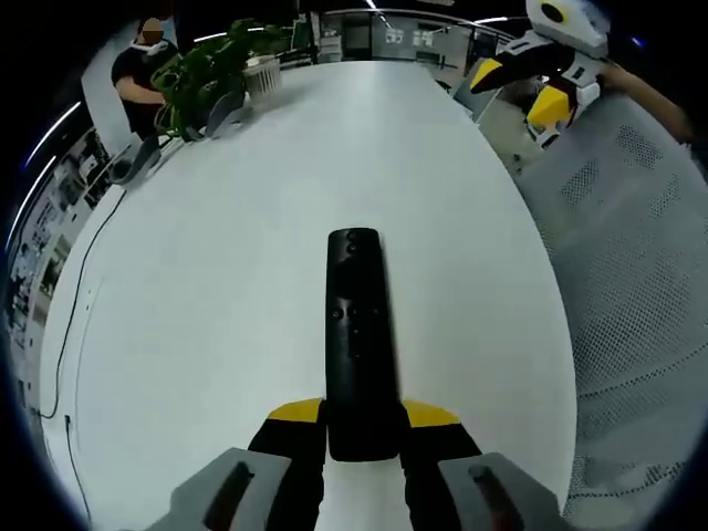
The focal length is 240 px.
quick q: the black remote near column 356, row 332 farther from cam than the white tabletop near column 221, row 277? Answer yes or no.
no

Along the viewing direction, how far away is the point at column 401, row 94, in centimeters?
39.5 centimeters, roughly.

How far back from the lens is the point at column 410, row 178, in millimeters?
Looks like 219 millimeters.

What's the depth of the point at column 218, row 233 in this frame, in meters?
I'd estimate 0.192 meters.

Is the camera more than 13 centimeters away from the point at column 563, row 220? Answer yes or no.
yes

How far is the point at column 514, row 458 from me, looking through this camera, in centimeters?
I'd say 9.7 centimeters.

